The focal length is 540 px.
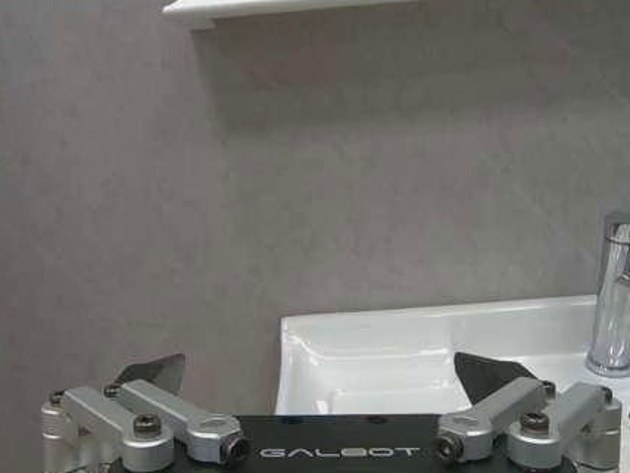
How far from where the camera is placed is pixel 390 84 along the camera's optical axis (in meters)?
0.619

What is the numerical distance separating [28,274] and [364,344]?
444 millimetres

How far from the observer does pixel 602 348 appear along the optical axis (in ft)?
2.137

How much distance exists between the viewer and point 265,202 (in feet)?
2.146

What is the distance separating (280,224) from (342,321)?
0.148 m

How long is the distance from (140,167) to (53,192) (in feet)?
0.384

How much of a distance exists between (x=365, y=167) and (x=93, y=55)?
0.348m

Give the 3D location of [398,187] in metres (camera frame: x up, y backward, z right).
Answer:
(0.060, -0.656, 0.101)

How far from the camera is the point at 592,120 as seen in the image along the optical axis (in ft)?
2.103

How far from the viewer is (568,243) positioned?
26.94 inches

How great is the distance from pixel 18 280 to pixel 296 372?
1.255ft

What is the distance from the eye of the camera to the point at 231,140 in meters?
0.630

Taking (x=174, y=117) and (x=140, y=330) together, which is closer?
(x=174, y=117)

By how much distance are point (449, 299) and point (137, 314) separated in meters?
0.408

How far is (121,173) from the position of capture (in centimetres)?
63.6

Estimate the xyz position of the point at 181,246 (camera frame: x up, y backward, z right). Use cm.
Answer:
(-1.3, -66.7, -17.0)

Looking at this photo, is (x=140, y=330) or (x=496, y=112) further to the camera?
(x=140, y=330)

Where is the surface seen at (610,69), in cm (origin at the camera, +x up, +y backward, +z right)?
(19.2, -62.5, 33.9)

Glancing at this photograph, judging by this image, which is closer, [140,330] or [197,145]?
[197,145]

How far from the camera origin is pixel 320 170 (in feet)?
2.117

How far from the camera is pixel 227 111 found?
0.620m
